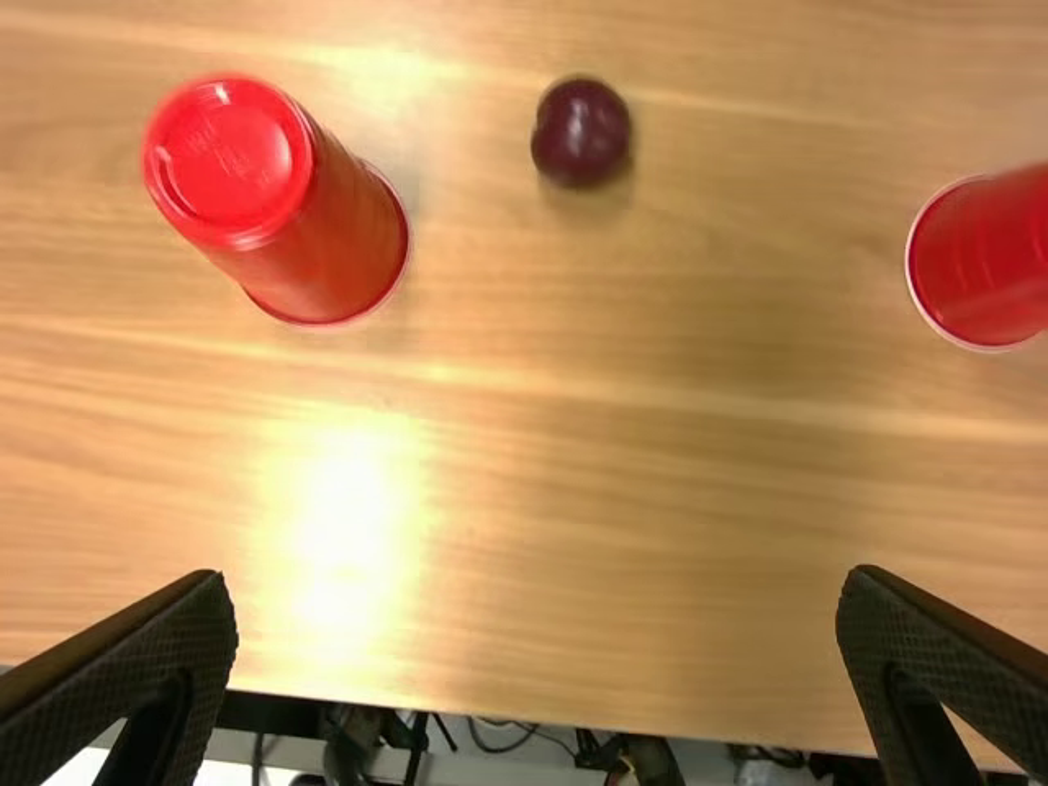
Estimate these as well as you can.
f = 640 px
the small dark purple ball width across	4.9cm
